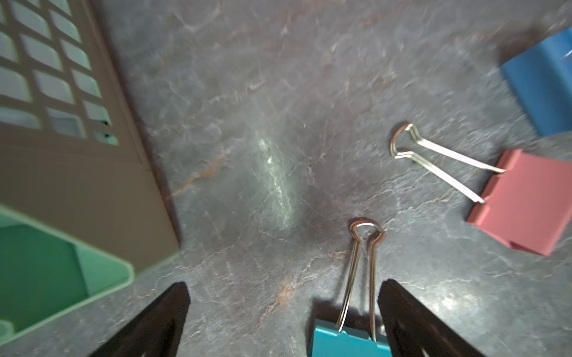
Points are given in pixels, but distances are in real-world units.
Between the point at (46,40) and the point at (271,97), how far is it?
13.5cm

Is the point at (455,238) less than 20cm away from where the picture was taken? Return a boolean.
true

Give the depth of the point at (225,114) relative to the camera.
15.1cm

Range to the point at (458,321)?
13.1cm

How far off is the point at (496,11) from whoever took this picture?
13.4cm

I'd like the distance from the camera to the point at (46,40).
11.7cm

